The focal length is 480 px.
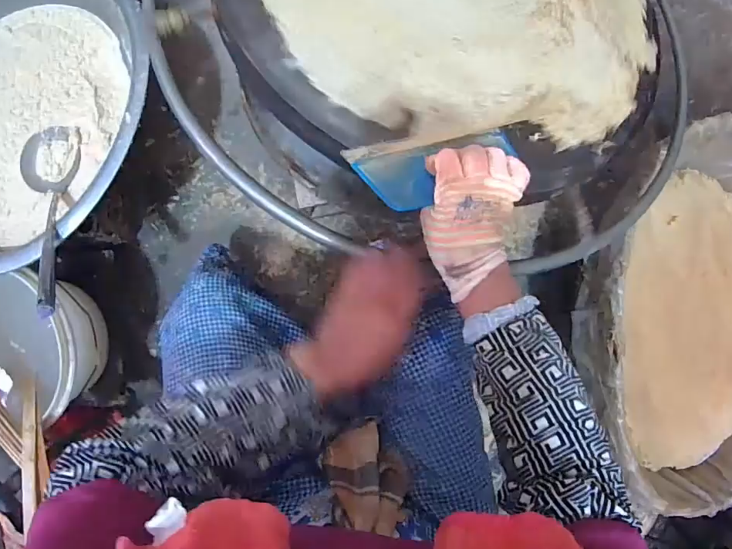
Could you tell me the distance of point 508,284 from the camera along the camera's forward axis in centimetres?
41.9

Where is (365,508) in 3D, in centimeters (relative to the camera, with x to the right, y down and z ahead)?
(0.2, 21.0, 38.8)

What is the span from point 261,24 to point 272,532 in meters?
0.47

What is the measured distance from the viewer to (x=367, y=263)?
0.47 metres

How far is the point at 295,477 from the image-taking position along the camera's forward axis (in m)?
0.47

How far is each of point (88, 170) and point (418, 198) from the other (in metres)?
0.53

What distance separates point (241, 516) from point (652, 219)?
2.793 ft

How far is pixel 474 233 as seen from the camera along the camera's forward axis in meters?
0.40

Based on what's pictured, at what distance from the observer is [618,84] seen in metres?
0.52

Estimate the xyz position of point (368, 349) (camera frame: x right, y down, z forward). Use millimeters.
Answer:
(3, 69, 435)

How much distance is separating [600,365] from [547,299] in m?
0.46

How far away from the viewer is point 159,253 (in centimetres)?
93.2

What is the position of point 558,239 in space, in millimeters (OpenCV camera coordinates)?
(466, -75, 1081)

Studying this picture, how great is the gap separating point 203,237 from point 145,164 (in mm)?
212

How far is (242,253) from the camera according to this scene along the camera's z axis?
3.151ft

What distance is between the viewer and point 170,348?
546 millimetres

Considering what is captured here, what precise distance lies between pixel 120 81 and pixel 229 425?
614 mm

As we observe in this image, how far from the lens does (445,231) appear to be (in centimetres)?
39.8
